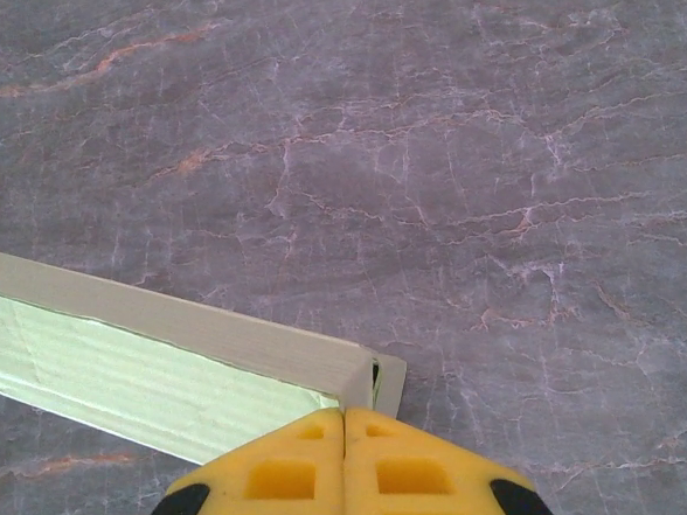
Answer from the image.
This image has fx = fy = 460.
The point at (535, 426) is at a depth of 203 millimeters.
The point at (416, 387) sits 217 millimeters from the camera.
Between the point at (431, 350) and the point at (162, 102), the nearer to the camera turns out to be the point at (431, 350).
